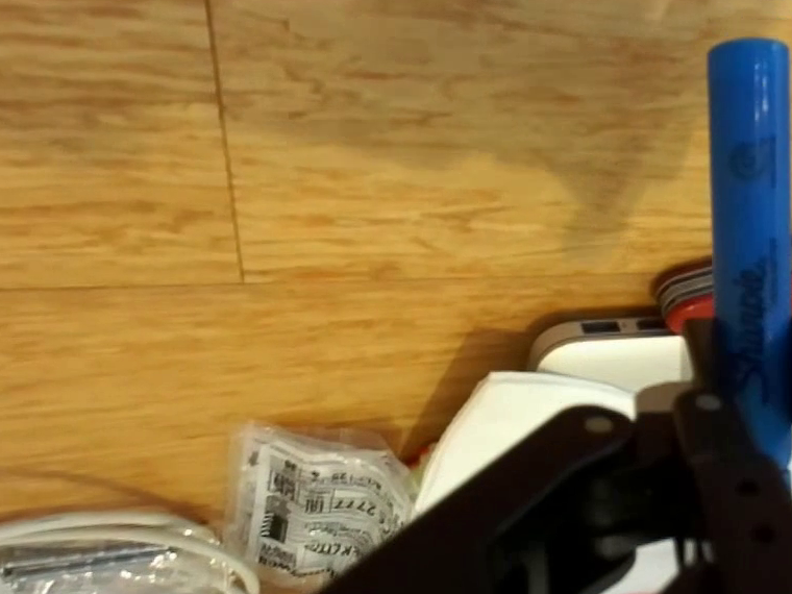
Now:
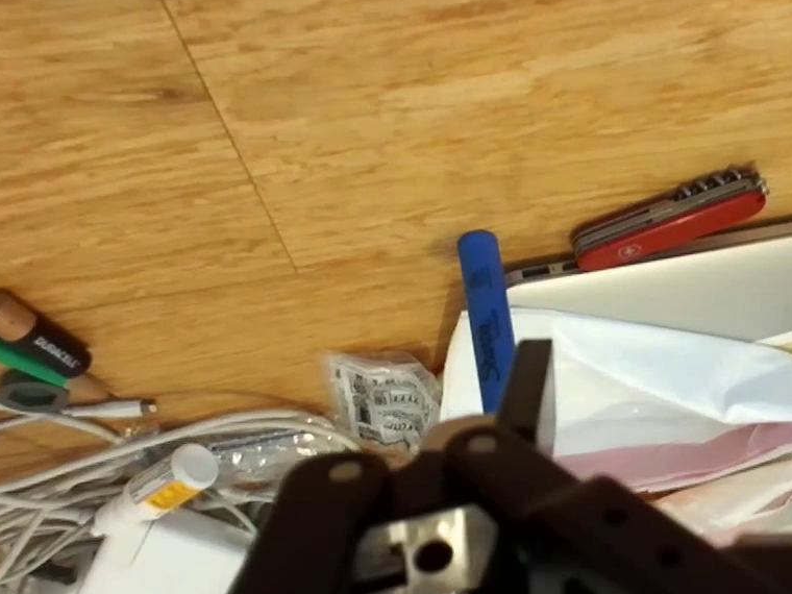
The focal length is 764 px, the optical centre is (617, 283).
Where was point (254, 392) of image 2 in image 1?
[104, 479]
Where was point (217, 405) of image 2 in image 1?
[33, 499]
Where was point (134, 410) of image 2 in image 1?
out of view
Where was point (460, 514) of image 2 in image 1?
moved
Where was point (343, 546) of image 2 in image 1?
on the gripper
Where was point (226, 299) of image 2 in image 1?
[105, 312]
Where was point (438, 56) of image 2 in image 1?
out of view
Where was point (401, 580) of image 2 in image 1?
on the gripper
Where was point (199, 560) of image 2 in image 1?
out of view
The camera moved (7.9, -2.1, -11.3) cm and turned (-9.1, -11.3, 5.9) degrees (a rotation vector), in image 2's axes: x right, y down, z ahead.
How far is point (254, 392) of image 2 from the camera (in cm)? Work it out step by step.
Match in image 1: (104, 479)
Lens distortion: small
Corrected for the turn = (104, 479) rotated by (9.1, 11.3, -5.9) degrees = (324, 379)
Parallax in x = 324 - 254 = 70 px
Pixels from centre = 324 - 617 = -293 px
Depth = (focal length · move right - pixels from centre · move ahead) / parallax = (764 · 7.9 - (-293) · (-11.3)) / 70 = (6035.6 - 3310.9) / 70 = 2724.7 / 70 = 38.9 cm
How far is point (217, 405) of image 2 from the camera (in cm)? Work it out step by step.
Match in image 1: (33, 499)
Lens distortion: small
Corrected for the turn = (33, 499) rotated by (9.1, 11.3, -5.9) degrees = (272, 399)
Parallax in x = 272 - 217 = 55 px
Pixels from centre = 272 - 617 = -345 px
Depth = (focal length · move right - pixels from centre · move ahead) / parallax = (764 · 7.9 - (-345) · (-11.3)) / 55 = (6035.6 - 3898.5) / 55 = 2137.1 / 55 = 38.9 cm
